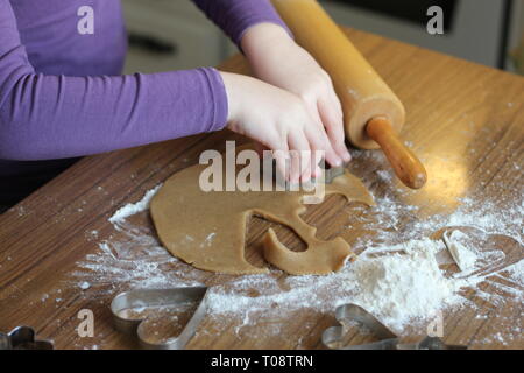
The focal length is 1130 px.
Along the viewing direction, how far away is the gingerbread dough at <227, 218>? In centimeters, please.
About 111.4 cm.
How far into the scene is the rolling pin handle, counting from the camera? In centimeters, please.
About 114.1 cm.
